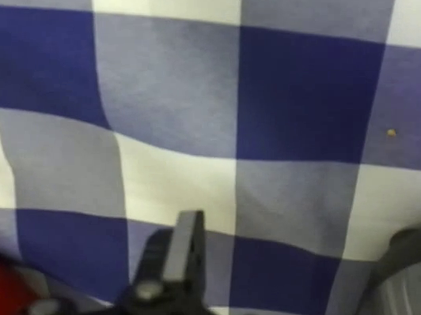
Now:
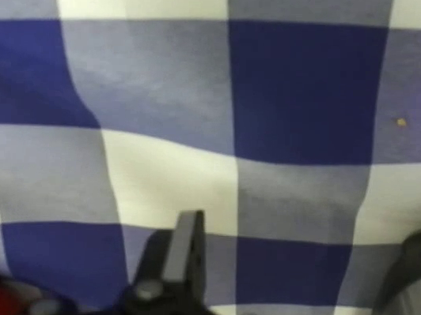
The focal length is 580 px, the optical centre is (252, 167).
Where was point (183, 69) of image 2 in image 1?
[198, 70]
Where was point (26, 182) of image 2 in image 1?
[46, 168]
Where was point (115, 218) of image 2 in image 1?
[122, 213]
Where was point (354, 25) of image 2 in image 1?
[355, 39]
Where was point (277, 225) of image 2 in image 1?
[275, 227]
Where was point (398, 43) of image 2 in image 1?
[394, 59]
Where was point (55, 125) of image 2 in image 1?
[78, 114]
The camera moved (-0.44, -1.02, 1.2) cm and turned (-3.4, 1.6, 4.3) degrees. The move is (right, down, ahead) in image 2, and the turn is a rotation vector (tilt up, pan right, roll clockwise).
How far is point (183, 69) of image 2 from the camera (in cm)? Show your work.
Same point in image 1: (198, 70)
Lens distortion: small
With the camera's turn undone = (198, 70) rotated by (3.4, -1.6, -4.3) degrees = (172, 39)
Disparity in y = 39 - 69 = -30 px
Pixels from centre = 39 - 167 = -128 px
Depth = (focal length * move down - pixels from centre * move ahead) / disparity = (580 * (-1.02) - (-128) * 1.2) / (-30) = (-591.6 - (-153.6)) / (-30) = -438 / (-30) = 14.6 cm
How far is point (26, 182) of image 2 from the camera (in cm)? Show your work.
Same point in image 1: (46, 168)
Lens distortion: small
With the camera's turn undone = (46, 168) rotated by (3.4, -1.6, -4.3) degrees = (27, 150)
Disparity in y = 150 - 182 = -32 px
Pixels from centre = 150 - 167 = -17 px
Depth = (focal length * move down - pixels from centre * move ahead) / disparity = (580 * (-1.02) - (-17) * 1.2) / (-32) = (-591.6 - (-20.4)) / (-32) = -571.2 / (-32) = 17.9 cm
